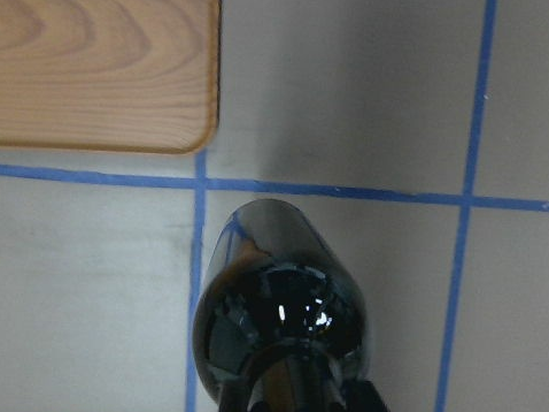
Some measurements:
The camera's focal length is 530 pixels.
Looking through the camera, the surface at x=101, y=363 is about 49.2 cm away.
Looking through the camera, the surface at x=343, y=366 is about 18.6 cm away.
Looking through the camera, the surface at x=316, y=283 is about 19.3 cm away.
Looking through the camera, the surface at x=36, y=91 is about 45.2 cm away.
Looking through the camera, the surface at x=322, y=46 is about 46.3 cm away.
Looking through the camera, the surface at x=492, y=76 is about 47.6 cm away.
The distance between the lens and the surface at x=83, y=401 is 49.6 cm.
